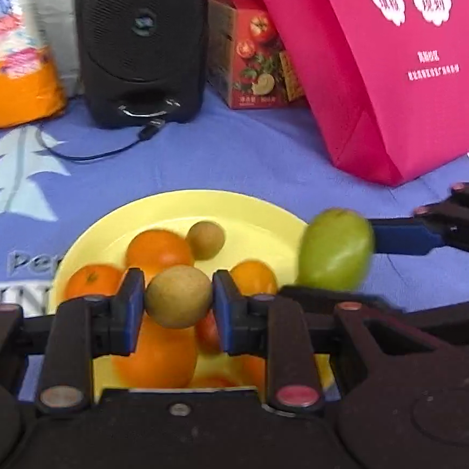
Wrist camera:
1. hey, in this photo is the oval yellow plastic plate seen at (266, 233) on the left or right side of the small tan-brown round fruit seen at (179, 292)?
Right.
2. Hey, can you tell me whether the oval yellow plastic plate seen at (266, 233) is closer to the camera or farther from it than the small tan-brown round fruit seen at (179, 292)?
Farther.
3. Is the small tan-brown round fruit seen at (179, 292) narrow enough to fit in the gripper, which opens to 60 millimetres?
Yes.
